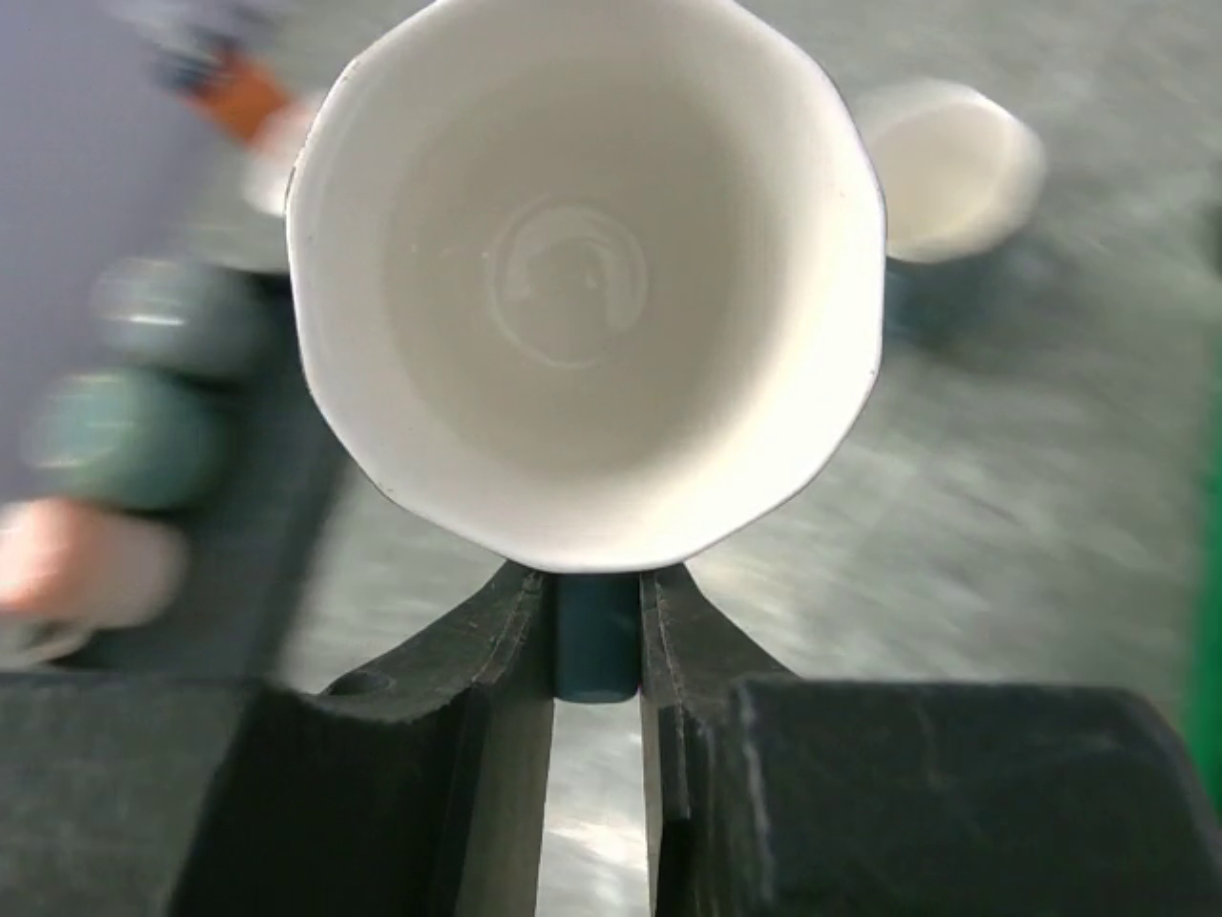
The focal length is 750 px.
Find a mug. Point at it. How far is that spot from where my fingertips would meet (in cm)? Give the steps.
Where the fingertips would meet: pixel (598, 548), depth ≈ 14.9 cm
Mug: pixel (583, 224), depth ≈ 11.9 cm
Forward = object depth - fingertip depth = 11.9 - 14.9 = -3.0 cm
Right of the fingertips ≈ -0.1 cm
Down from the fingertips ≈ -5.5 cm
Straight-line distance = sqrt(forward^2 + right^2 + down^2) = sqrt((-3.0)^2 + (-0.1)^2 + (-5.5)^2) = 6.3 cm
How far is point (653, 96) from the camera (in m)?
0.108
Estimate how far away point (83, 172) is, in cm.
67.8
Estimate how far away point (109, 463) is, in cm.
52.0
